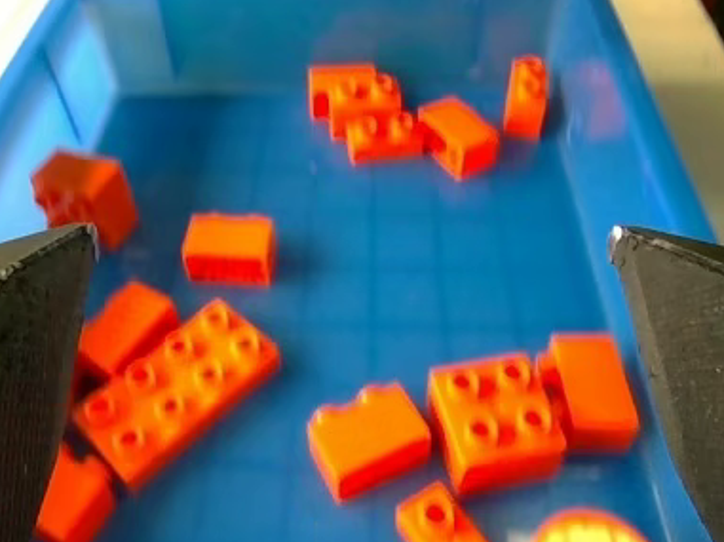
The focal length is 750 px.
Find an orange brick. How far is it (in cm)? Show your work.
Pixel: (369, 442)
Opposite edges: (316, 461), (418, 415)
Size in pixels = √((418 - 316)² + (461 - 415)²) = 112 px
Physical size ≈ 3.1 cm
Distance = focal length · physical size / size in pixels = 750 · 3.1 / 112 = 20.8 cm
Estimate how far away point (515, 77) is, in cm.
31.1
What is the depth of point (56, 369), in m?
0.083
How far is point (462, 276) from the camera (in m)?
0.258
